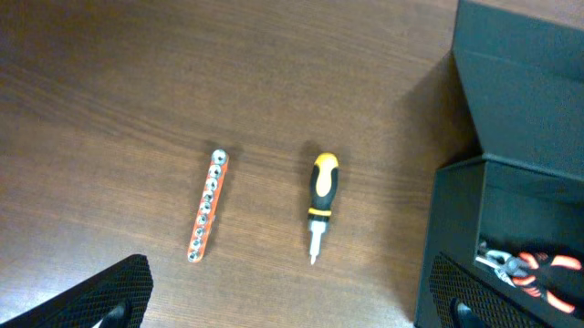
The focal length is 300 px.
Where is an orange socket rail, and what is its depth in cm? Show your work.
Pixel: (220, 158)
Edge pixels: (193, 261), (222, 150)
Apparent span = √((222 - 193)² + (261 - 150)²) = 115 px
Physical span ≈ 12.0 cm
Distance from the camera = focal length × physical span / apparent span = 300 × 12.0 / 115 = 31.3 cm
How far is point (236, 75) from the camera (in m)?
0.360
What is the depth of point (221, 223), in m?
0.328
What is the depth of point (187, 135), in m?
0.343
